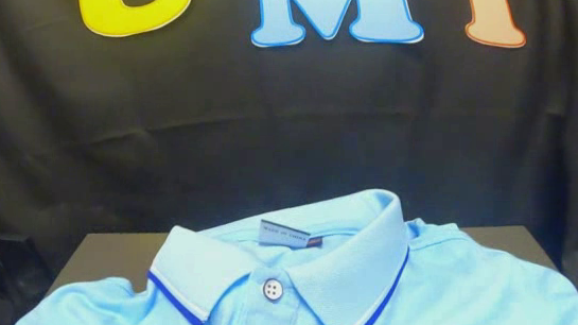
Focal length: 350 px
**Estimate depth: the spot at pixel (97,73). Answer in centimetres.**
71.1

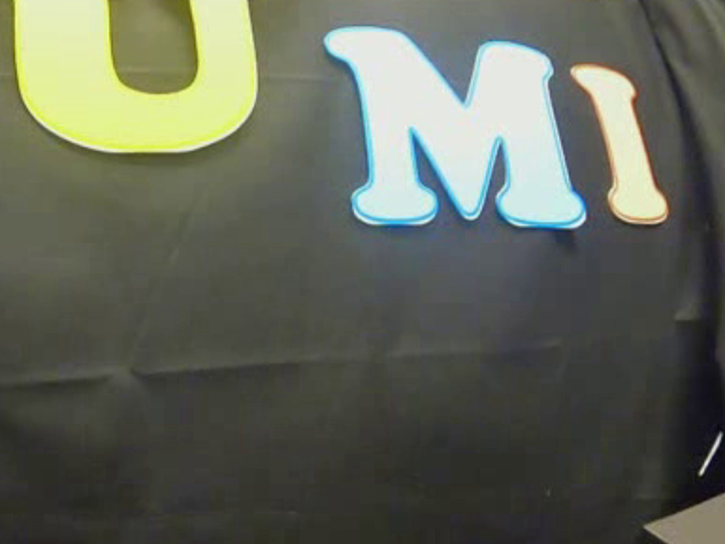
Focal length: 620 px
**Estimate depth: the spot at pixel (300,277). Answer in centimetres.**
72.9

